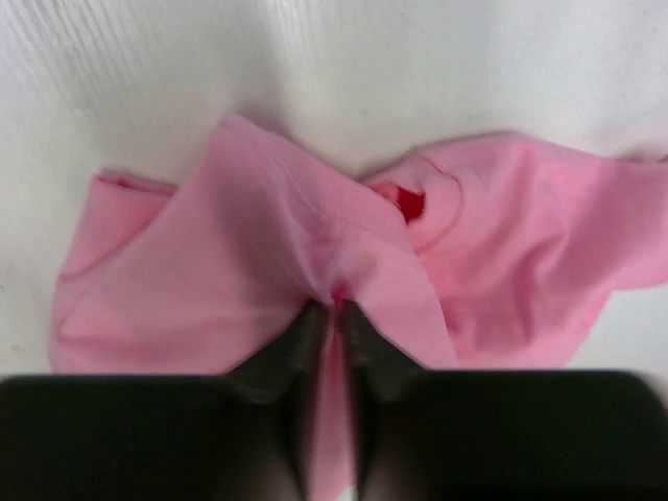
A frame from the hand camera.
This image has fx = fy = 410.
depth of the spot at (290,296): 14.5 cm.
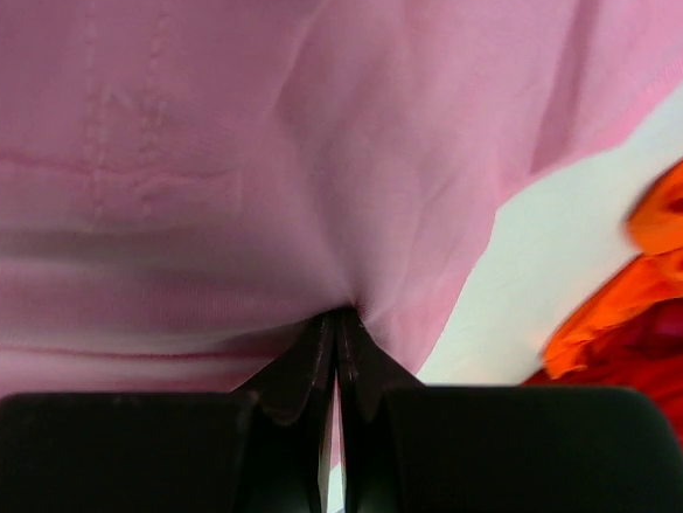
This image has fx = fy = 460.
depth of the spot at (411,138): 11.4 cm.
